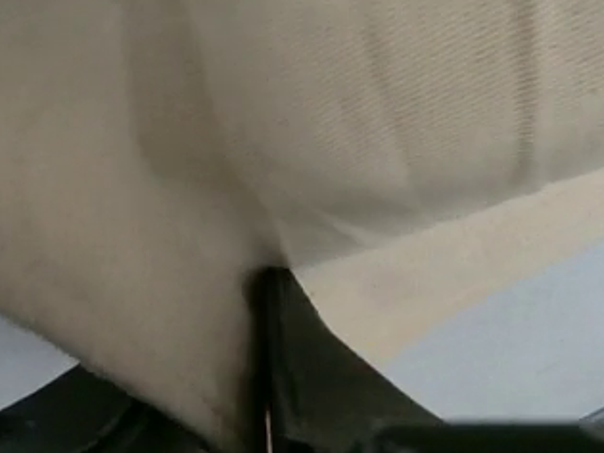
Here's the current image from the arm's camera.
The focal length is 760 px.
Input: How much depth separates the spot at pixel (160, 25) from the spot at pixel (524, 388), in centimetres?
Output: 18.0
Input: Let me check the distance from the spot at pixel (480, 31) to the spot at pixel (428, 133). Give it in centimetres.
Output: 1.8
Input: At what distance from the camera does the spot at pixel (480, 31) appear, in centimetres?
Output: 11.6
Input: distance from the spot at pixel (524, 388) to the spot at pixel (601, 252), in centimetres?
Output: 8.0
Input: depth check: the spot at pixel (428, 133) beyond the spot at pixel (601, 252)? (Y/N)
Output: N
